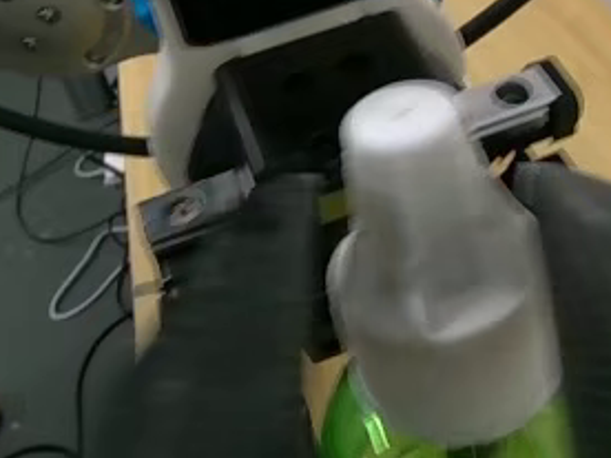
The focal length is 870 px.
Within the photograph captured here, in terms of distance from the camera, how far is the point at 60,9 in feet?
0.730

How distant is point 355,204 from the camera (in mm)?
103

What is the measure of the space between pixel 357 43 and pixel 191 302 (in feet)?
0.261

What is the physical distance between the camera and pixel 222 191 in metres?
0.137

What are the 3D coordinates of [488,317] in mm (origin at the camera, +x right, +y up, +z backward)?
(21, -10, -102)

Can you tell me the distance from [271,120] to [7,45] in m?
0.123

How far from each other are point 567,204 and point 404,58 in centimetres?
6.7

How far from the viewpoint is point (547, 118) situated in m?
0.121

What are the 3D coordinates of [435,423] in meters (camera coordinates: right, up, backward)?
(0.017, -0.026, -0.118)

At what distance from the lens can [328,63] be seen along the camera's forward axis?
0.476 ft

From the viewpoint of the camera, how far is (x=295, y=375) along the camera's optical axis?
7.0 centimetres

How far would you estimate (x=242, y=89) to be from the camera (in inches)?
5.65

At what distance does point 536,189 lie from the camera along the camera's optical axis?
0.092 m

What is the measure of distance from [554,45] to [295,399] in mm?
454

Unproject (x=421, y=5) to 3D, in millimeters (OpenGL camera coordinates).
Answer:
(21, 40, -150)

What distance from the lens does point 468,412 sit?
0.376 feet
